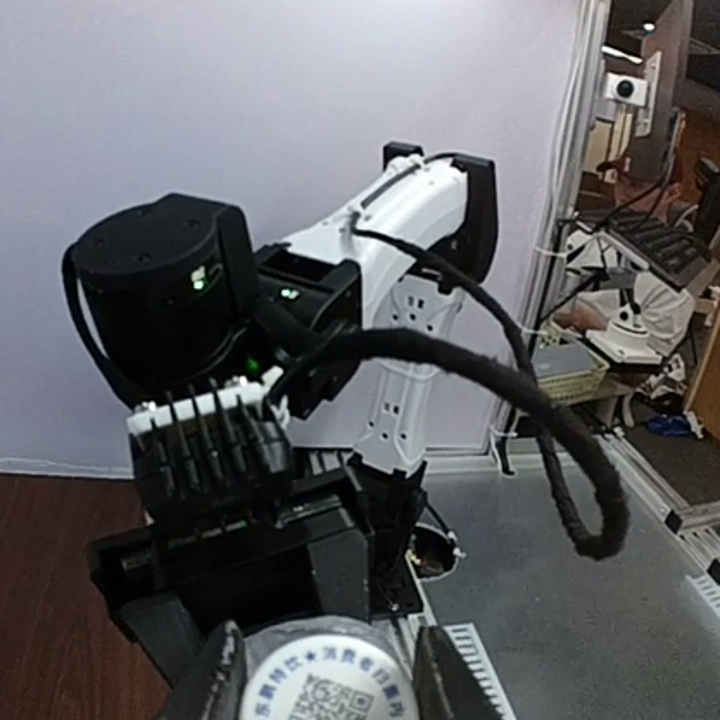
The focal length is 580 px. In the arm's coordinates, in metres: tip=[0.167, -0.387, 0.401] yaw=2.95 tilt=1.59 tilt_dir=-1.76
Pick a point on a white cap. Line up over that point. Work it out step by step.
White cap: at (328, 689)
Where the gripper would land: (328, 653)
Error right in the image ≈ 0.000 m
Error up in the image ≈ -0.013 m
Image right, in the arm's axes = (cos(yaw), sin(yaw)) = (cos(2.95), sin(2.95)) = (-0.982, 0.190)
Image up, in the arm's axes = (-sin(yaw), cos(yaw)) = (-0.190, -0.982)
Move = error right * image right + error up * image up = 0.000 * (-0.982, 0.190) + (-0.013) * (-0.190, -0.982) = (0.002, 0.013) m
Goal = tip + move = (0.167, -0.387) + (0.002, 0.013) = (0.169, -0.374) m
Length of the move = sqrt(0.002^2 + 0.013^2) = 0.013 m
Lined up already (within 0.02 m)? 0.013 < 0.02, so yes
